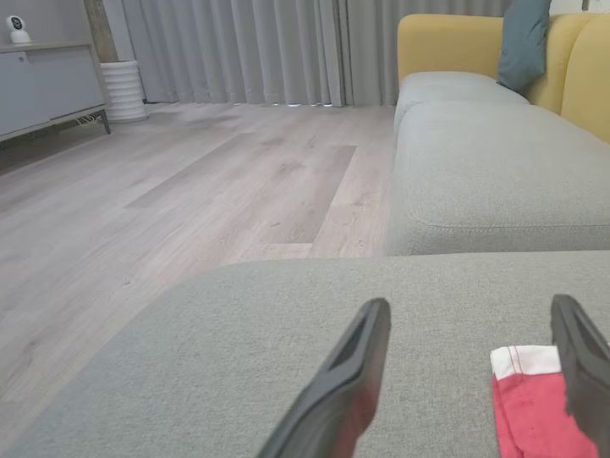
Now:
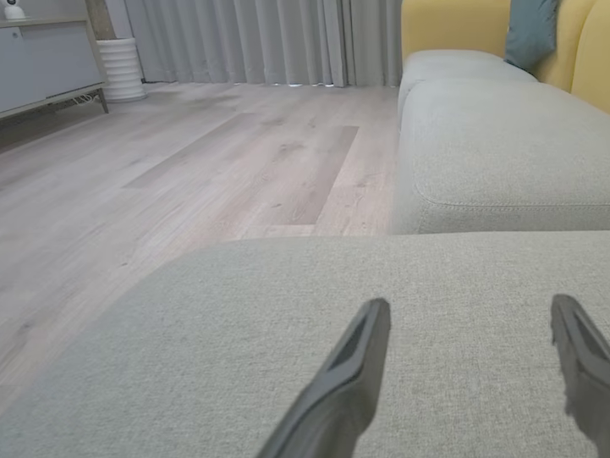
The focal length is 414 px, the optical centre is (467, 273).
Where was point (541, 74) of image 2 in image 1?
[532, 97]
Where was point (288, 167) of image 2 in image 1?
[287, 186]
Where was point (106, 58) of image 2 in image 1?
[108, 80]
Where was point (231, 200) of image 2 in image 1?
[231, 219]
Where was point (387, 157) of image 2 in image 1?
[383, 176]
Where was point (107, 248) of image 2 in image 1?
[110, 267]
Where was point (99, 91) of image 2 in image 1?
[101, 112]
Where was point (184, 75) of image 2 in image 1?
[184, 96]
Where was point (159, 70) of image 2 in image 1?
[160, 91]
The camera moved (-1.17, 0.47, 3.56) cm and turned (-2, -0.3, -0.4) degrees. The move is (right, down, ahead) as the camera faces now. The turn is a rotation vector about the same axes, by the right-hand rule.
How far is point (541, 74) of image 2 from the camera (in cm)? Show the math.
In image 1: (532, 97)
Lens distortion: small
Corrected for the turn = (532, 97) rotated by (2, 0.3, 0.4) degrees = (537, 80)
Disparity in y = 80 - 74 = 6 px, too small to triangulate
Estimated depth: about 177.0 cm
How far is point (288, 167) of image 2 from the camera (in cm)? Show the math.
In image 1: (287, 186)
Lens distortion: small
Corrected for the turn = (287, 186) rotated by (2, 0.3, 0.4) degrees = (289, 170)
Disparity in y = 170 - 167 = 3 px, too small to triangulate
Estimated depth: about 165.7 cm
